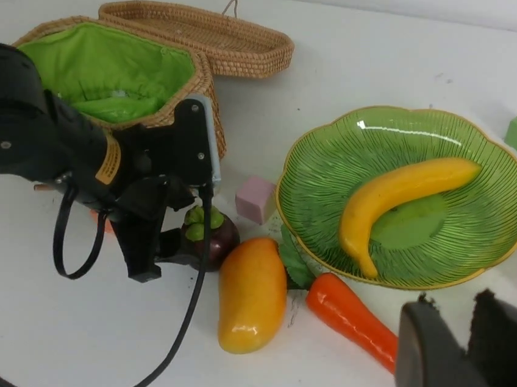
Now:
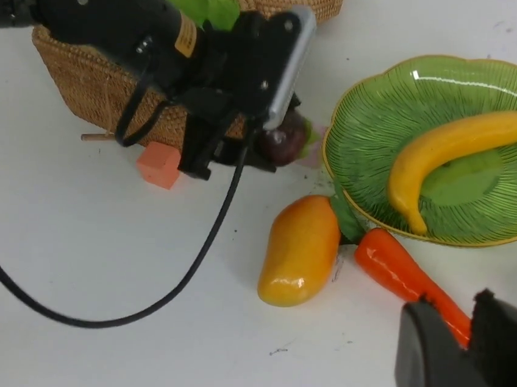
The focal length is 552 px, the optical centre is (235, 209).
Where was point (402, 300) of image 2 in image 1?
[356, 344]
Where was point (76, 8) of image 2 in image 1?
moved
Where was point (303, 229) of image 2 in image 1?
[257, 275]
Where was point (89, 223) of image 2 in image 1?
[41, 273]
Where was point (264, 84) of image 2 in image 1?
moved
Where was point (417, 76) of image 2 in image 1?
[364, 126]
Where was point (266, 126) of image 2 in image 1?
moved
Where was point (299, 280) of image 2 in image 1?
[254, 327]
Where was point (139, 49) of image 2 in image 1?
moved
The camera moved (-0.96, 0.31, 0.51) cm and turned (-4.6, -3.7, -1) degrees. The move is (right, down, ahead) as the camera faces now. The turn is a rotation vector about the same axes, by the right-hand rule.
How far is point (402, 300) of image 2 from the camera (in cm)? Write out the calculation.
Match in image 1: (356, 344)
Lens distortion: small
Without the rotation = (356, 344) rotated by (4.6, 3.7, 1) degrees = (390, 302)
Disparity in x = 390 - 402 = -12 px
Pixels from centre = 390 - 235 = 155 px
Depth = (focal length · move right - pixels from centre · move ahead) / disparity = (552 · (-0.96) - 155 · 0.51) / (-12) = (-529.92 - 79.05) / (-12) = -608.97 / (-12) = 50.7 cm
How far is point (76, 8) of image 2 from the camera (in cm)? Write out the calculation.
Match in image 1: it moved, so can't triangulate
Estimated depth ≈ 32.9 cm
